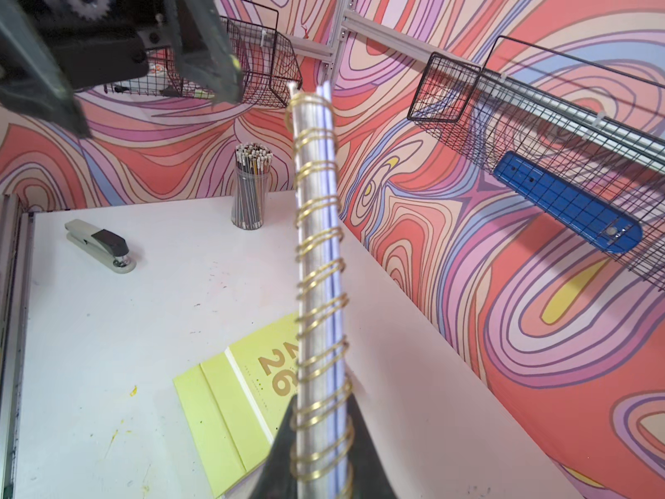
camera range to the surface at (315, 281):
3.1 in
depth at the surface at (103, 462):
13.2 in
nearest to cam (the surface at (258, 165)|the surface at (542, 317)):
the surface at (542, 317)
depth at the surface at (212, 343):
18.9 in
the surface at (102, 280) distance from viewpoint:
19.7 in
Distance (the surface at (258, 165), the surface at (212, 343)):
14.1 in
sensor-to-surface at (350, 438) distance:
2.7 in
